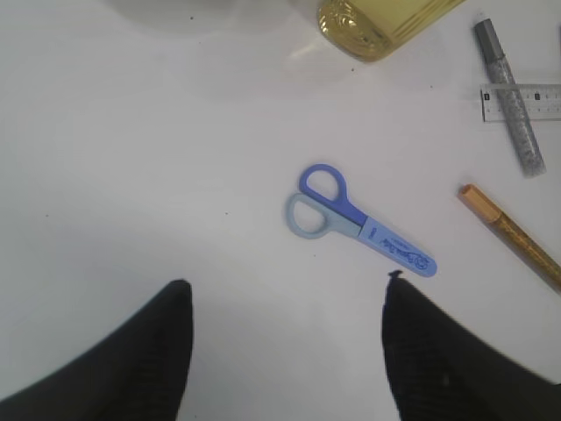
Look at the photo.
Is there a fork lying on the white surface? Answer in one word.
No
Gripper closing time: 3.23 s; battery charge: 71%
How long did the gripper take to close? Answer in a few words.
3.23 s
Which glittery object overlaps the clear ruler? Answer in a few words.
The silver glittery tube
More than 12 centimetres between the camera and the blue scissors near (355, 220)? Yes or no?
yes
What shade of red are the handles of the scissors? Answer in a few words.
They're blue, not red
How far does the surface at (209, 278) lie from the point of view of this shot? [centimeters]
27.2 centimetres
